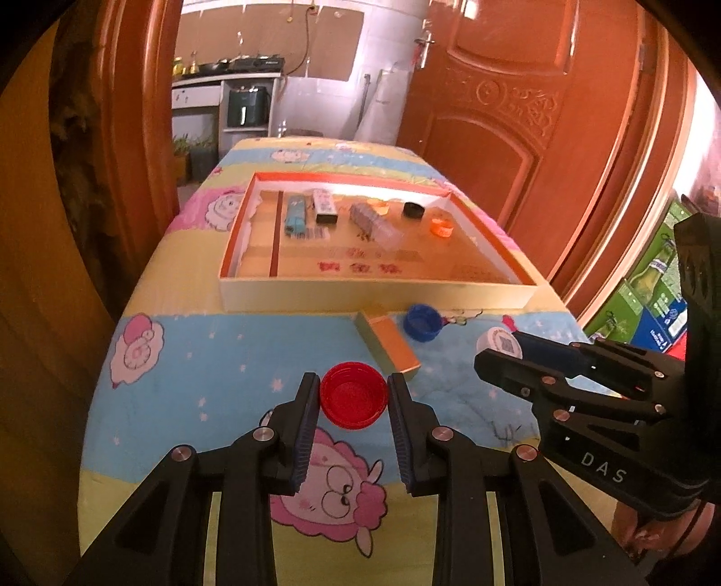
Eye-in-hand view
- Please tell me the depth of the spot at (430, 473) as seen from the camera. Report lengths in mm.
= 67
- The spot at (314, 346) is less than 100 millimeters from camera, true? True or false?
= False
- I want to know how far the spot at (430, 473) is from the spot at (414, 467). Report lengths in mm.
= 5
- Say whether the spot at (466, 154) sits closer to the lens than the spot at (191, 132) does. True or false?
= True
- How far does the spot at (414, 467) lie from the point of view of this shot (mm)?
= 69
